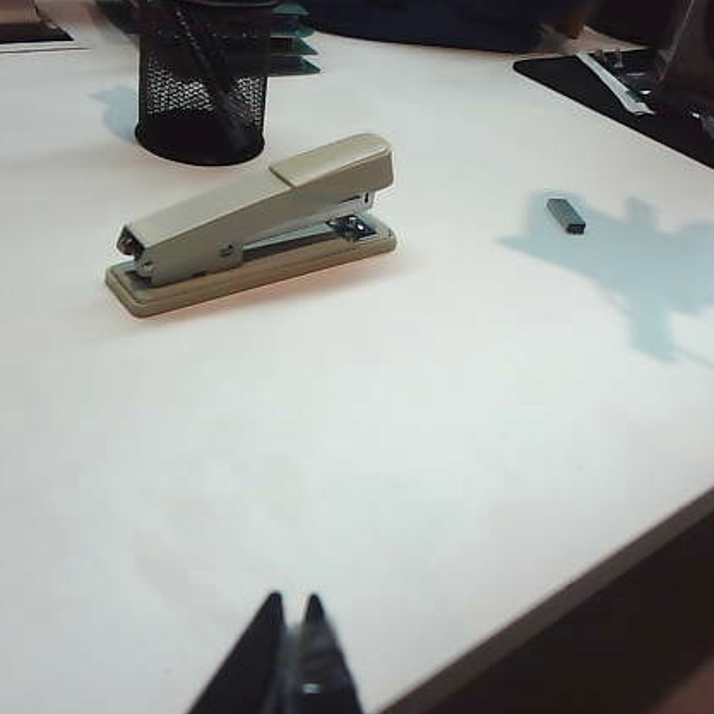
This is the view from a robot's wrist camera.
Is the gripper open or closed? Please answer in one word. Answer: Closed
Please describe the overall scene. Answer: A beige stapler rests on a white table, with a black mesh holder behind it and a small grey rectangular object to its right. Other dark items are partly visible along the far side of the table, and a shadow falls on the right. The dark tips of a gripper appear at the bottom of the view.
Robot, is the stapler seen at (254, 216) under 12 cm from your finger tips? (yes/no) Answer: No.
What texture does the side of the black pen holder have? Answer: The side of the black pen holder has an open mesh texture.
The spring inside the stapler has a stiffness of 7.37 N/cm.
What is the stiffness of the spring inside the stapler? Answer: 7.37 N/cm
